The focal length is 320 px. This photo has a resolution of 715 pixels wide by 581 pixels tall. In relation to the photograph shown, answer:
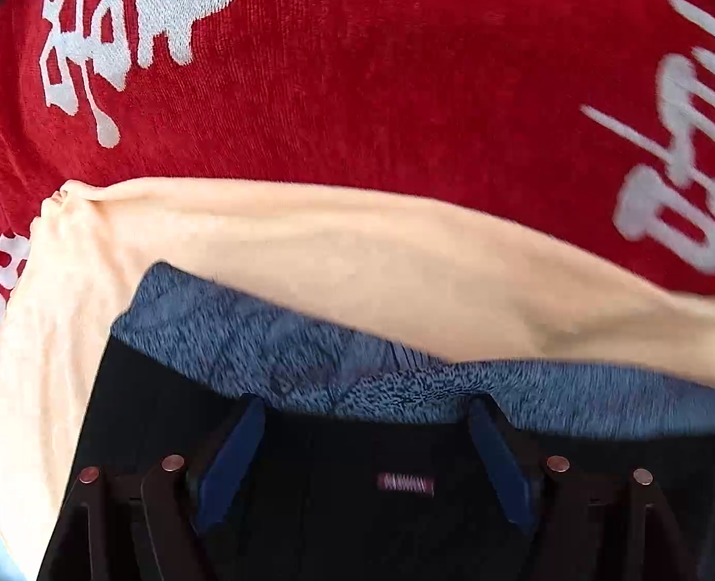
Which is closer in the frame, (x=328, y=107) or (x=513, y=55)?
(x=513, y=55)

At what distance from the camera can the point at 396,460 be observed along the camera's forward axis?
10.1cm

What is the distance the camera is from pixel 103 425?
10.9 centimetres

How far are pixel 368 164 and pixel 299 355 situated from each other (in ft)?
0.314

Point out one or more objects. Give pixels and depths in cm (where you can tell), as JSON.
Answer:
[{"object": "cream cloth", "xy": [312, 260]}, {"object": "folded pants", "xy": [271, 343], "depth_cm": 11.6}]

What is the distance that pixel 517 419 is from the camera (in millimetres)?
100

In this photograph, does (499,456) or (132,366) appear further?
(132,366)

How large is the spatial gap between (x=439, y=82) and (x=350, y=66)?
0.040 meters

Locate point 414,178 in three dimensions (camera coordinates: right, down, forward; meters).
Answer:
(0.027, -0.054, 0.145)

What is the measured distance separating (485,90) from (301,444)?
0.161 metres

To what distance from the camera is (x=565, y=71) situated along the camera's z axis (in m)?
0.088

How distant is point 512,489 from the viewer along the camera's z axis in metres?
0.065

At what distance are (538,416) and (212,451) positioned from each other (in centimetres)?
11.2

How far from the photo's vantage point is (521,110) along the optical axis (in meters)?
0.108

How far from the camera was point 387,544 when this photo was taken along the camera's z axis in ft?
0.282

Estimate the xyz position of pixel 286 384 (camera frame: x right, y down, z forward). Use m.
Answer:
(-0.026, 0.034, 0.111)

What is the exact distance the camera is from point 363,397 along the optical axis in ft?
0.353
